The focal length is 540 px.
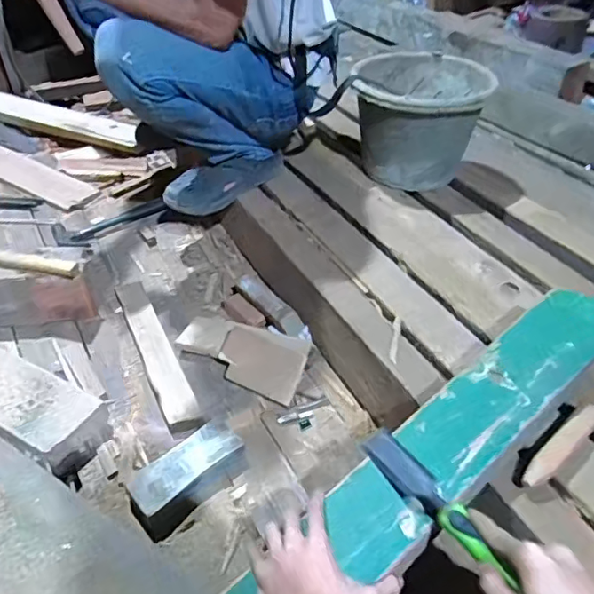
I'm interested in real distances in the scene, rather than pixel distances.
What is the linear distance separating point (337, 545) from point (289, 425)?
11.94 inches

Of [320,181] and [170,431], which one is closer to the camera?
[170,431]

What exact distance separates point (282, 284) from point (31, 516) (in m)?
0.575

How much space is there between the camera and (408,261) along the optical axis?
3.227ft

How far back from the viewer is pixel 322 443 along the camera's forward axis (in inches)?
32.98

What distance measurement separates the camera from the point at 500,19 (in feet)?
7.343

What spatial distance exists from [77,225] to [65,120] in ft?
1.843

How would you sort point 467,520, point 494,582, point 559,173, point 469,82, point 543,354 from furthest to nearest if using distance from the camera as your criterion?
point 559,173 → point 469,82 → point 543,354 → point 467,520 → point 494,582

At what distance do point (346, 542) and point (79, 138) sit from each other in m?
1.466

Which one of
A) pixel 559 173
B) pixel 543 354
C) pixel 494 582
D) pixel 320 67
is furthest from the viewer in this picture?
pixel 559 173

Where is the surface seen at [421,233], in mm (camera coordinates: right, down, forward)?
(237, -120, 1043)

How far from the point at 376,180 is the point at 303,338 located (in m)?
0.416

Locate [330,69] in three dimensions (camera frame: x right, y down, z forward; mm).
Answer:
(69, -464, 1107)

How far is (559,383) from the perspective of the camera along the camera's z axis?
0.669 m

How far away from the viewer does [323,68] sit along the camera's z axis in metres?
1.078

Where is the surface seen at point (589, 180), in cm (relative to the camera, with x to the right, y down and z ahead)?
(76.2, -30.4, 143.6)

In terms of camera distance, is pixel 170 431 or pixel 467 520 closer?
pixel 467 520

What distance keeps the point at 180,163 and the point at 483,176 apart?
32.31 inches

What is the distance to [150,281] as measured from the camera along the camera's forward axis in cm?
115.6

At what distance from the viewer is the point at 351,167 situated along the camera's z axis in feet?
3.961

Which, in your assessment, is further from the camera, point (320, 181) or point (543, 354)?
point (320, 181)

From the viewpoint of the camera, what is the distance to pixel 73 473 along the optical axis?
82.2cm

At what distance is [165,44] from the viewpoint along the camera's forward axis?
834 mm
